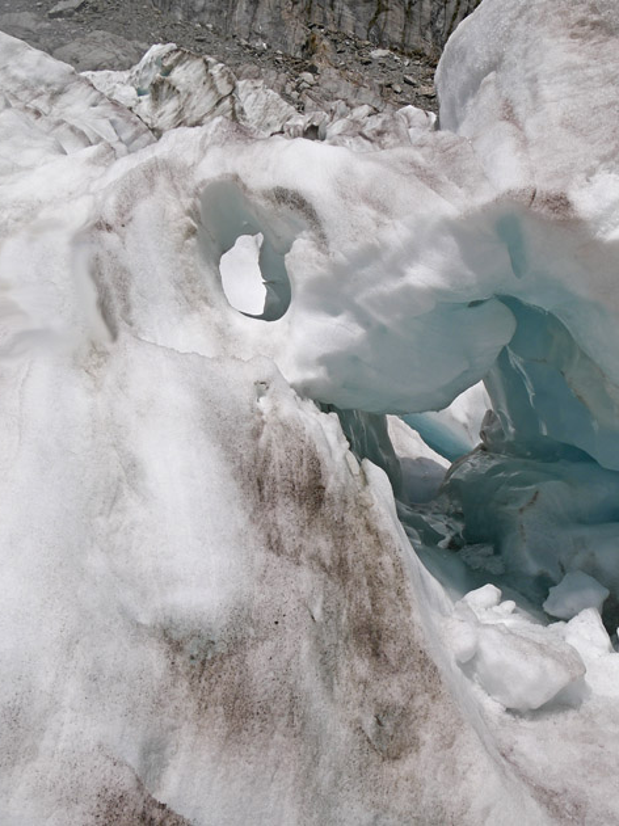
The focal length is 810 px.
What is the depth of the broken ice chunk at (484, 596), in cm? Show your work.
Endpoints: (468, 604), (501, 591)
Real size ≈ 11.0 cm
Size in pixels = √((501 - 468)² + (604 - 591)²) = 35 px
Depth = focal length · real size / size in pixels = 810 · 11.0 / 35 = 254.6 cm
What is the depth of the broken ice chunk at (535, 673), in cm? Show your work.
Endpoints: (472, 669), (585, 669)
Real size ≈ 27.6 cm
Size in pixels = 585 - 472 = 113 px
Depth = focal length · real size / size in pixels = 810 · 27.6 / 113 = 197.8 cm
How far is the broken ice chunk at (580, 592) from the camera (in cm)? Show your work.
Endpoints: (547, 595), (609, 595)
Real size ≈ 19.1 cm
Size in pixels = 609 - 547 = 62 px
Depth = focal length · real size / size in pixels = 810 · 19.1 / 62 = 249.5 cm
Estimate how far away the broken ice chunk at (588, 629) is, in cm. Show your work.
Endpoints: (584, 609), (605, 654)
Real size ≈ 14.3 cm
Size in pixels = √((605 - 584)² + (654 - 609)²) = 50 px
Depth = focal length · real size / size in pixels = 810 · 14.3 / 50 = 231.7 cm
